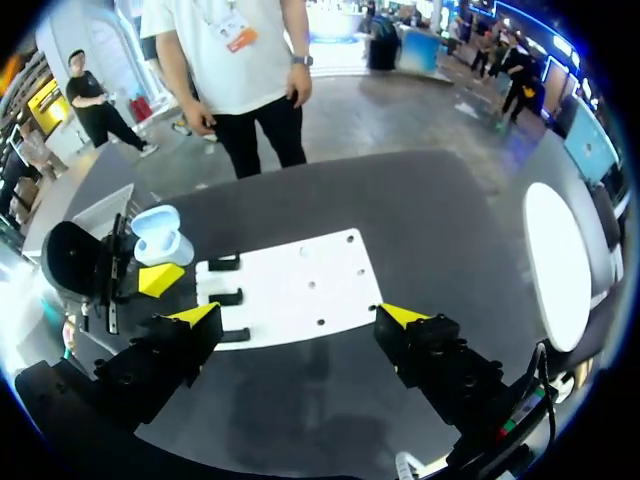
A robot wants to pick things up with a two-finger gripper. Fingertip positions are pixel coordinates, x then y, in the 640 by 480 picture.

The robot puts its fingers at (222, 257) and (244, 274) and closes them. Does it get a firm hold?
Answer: No

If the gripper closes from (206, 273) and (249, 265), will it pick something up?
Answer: Yes

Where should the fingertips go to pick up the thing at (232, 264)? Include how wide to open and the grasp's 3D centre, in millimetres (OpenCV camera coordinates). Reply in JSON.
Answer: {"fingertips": [[225, 255], [228, 277]], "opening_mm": 41, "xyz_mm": [-135, 57, 338]}

